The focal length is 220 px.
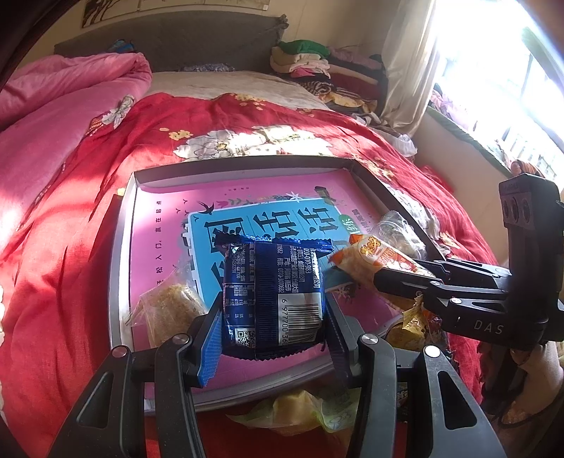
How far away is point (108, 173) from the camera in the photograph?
0.215m

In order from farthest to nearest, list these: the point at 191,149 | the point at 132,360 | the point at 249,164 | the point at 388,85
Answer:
the point at 388,85
the point at 191,149
the point at 249,164
the point at 132,360

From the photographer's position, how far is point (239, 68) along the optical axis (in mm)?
1390

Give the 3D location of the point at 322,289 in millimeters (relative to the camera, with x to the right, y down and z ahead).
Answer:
(22, 24, 106)

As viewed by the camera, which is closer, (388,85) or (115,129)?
(115,129)

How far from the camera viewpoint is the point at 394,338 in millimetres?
105

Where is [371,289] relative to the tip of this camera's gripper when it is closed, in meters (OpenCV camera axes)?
(0.078, 0.005, 0.036)

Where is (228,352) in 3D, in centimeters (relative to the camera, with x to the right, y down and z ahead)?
(-2.4, 5.3, 9.4)

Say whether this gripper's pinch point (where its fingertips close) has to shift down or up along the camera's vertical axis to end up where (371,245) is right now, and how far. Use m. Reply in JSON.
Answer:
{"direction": "up", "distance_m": 0.031}

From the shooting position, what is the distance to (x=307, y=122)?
19.42 inches

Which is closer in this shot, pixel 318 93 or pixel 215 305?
pixel 215 305

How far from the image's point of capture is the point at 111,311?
0.338 ft

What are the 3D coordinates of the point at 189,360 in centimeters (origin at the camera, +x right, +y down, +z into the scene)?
(-3.3, 4.4, 6.7)

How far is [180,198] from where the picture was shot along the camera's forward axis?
0.710ft

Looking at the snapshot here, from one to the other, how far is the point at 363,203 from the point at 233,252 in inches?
8.48

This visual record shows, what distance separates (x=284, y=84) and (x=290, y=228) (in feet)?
3.504

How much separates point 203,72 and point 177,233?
1.550 m

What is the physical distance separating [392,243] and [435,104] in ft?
6.422

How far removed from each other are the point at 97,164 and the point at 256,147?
0.251m

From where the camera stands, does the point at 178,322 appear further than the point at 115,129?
No

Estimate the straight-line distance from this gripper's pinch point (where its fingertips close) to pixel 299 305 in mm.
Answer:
31

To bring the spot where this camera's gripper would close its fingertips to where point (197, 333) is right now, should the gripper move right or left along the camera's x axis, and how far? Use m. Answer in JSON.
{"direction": "left", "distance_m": 0.033}

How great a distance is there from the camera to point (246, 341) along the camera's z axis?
0.310ft

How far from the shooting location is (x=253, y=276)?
4.15 inches

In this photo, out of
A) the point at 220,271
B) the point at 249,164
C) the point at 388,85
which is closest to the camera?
the point at 220,271

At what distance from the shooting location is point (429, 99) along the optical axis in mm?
1190

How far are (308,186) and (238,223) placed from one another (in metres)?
0.113
